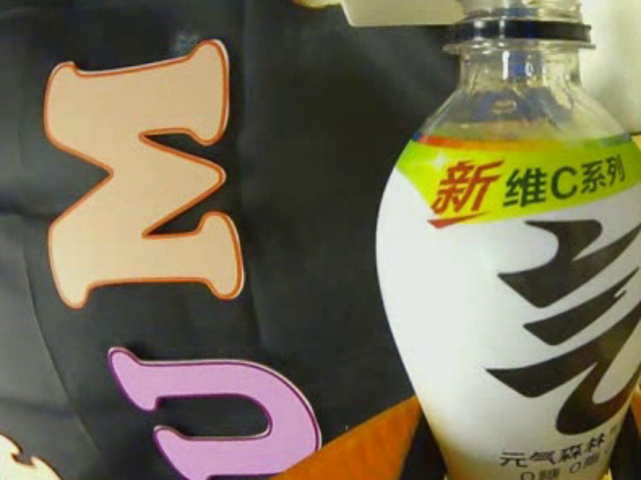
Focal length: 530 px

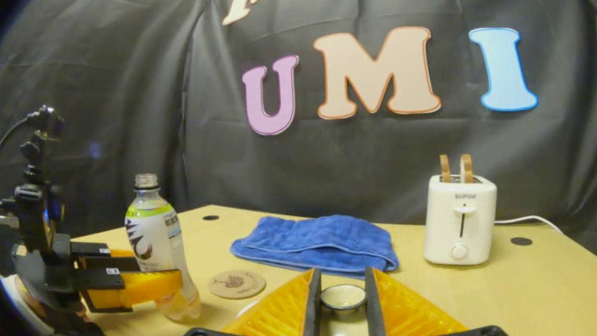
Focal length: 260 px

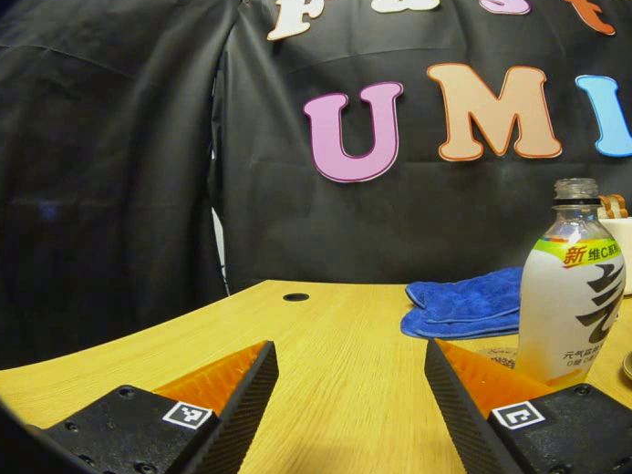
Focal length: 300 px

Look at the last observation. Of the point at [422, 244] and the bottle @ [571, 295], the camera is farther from the point at [422, 244].
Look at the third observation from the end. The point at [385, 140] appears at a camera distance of 65.5 centimeters.
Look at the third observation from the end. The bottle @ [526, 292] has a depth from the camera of 7.5 centimeters.
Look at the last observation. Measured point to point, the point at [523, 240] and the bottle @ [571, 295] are 61.7 centimeters apart.
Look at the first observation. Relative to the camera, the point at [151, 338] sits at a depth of 75.7 centimeters.
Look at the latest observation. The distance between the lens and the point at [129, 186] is 71.9 centimeters.
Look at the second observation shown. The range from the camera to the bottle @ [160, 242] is 22.7 centimeters.
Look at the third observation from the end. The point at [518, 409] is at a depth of 8.5 centimeters.
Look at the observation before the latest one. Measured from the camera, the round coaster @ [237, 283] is 35.4 centimeters away.
